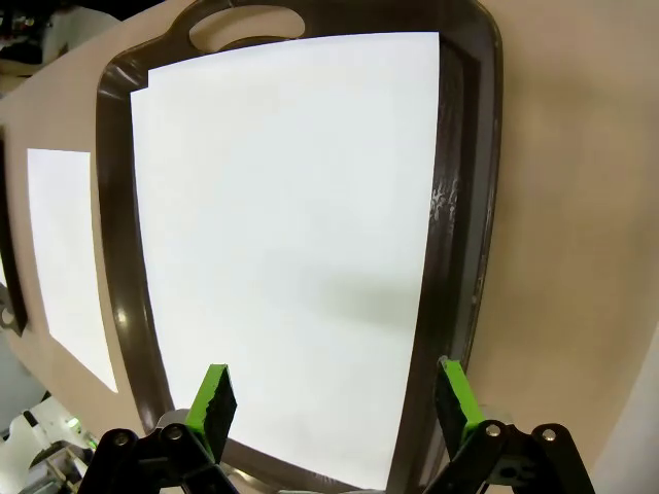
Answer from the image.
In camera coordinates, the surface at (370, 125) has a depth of 0.177 m.
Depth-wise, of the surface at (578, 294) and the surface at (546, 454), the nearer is the surface at (546, 454).
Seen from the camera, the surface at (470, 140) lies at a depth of 0.155 m.
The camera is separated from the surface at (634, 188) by 0.133 m.
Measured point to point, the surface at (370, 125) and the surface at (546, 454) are 0.159 m apart.
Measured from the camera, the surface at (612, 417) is 0.158 m away.
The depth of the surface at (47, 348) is 0.508 m.
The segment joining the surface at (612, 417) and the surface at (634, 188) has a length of 0.131 m.
